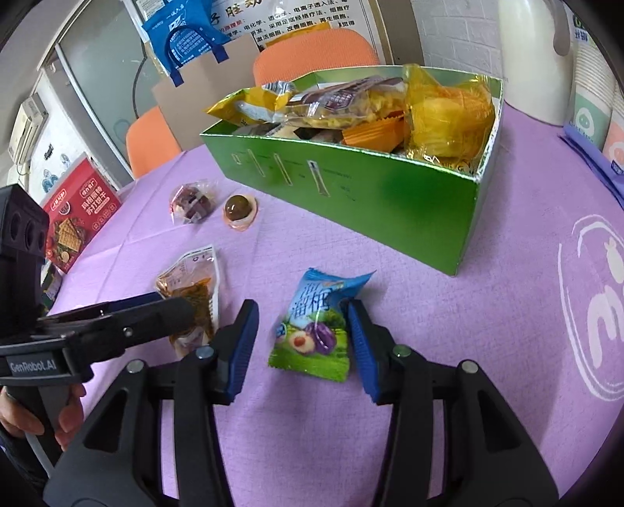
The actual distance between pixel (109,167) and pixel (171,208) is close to 1631 mm.
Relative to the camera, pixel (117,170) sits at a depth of 1227 mm.
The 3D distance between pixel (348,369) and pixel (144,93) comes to 1396 mm.
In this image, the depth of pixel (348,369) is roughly 108 mm.
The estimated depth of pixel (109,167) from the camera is 1205 mm.
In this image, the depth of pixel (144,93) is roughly 847 mm.
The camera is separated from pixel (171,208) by 220 mm.
